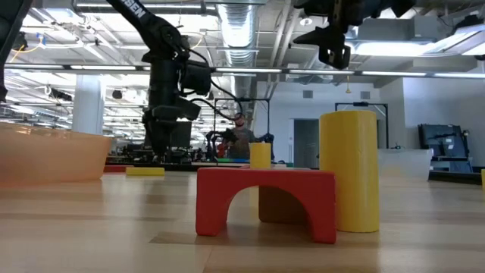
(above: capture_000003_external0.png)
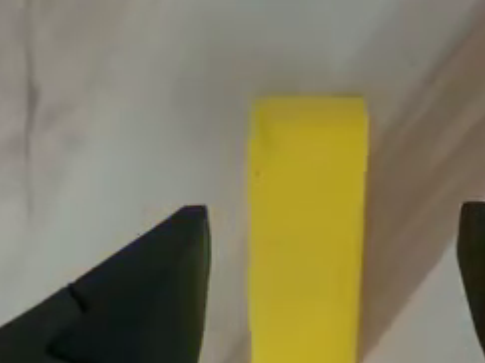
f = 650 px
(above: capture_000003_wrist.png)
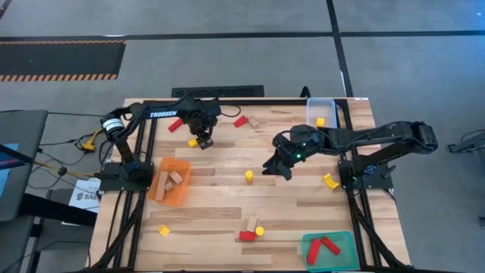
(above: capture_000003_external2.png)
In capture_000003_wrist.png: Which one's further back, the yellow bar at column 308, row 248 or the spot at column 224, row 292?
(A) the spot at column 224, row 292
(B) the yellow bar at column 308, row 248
A
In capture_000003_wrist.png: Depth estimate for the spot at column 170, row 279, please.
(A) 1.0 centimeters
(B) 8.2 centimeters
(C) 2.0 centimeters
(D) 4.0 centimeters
B
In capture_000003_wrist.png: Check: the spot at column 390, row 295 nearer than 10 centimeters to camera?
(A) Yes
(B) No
B
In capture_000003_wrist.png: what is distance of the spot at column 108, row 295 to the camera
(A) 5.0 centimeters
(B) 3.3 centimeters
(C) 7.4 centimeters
C
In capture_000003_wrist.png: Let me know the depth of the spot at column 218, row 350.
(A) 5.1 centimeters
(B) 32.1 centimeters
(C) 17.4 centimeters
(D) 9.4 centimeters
C
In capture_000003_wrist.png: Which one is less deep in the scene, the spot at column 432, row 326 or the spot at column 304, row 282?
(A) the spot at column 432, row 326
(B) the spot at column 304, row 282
B
